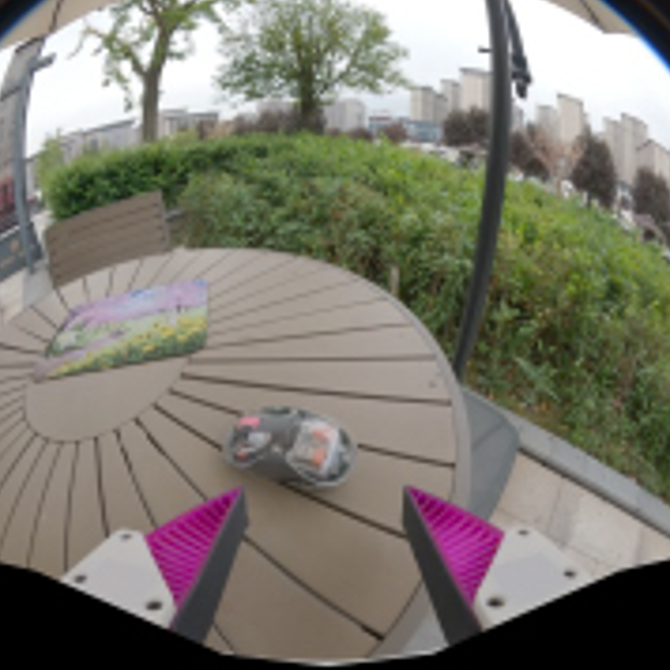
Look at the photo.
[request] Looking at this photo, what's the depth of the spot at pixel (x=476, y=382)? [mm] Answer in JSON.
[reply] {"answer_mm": 1518}
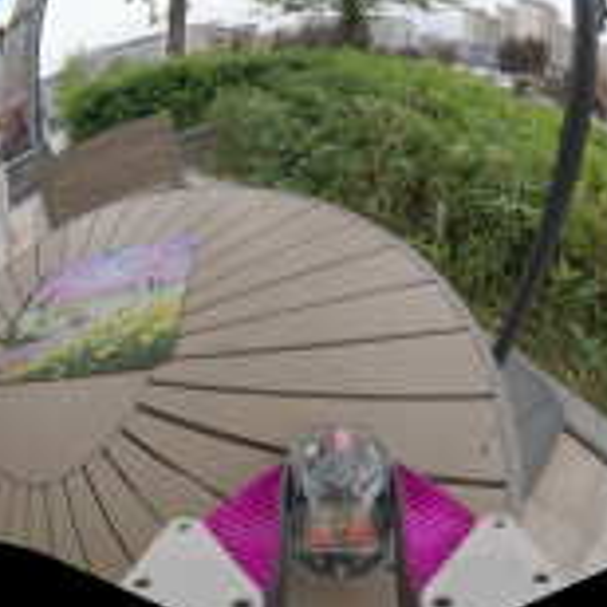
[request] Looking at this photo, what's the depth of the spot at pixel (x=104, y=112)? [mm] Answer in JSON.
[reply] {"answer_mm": 2542}
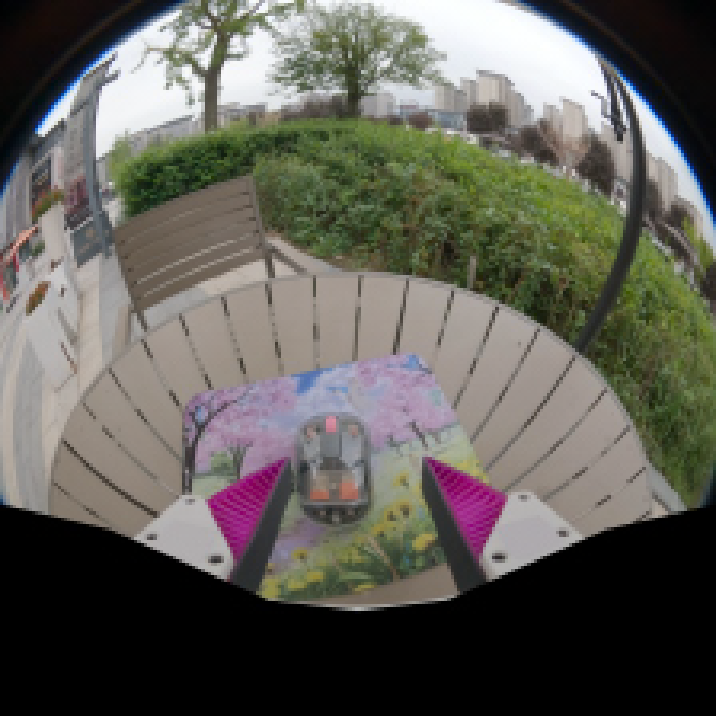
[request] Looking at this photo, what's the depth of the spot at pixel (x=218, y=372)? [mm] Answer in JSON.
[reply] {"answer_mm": 303}
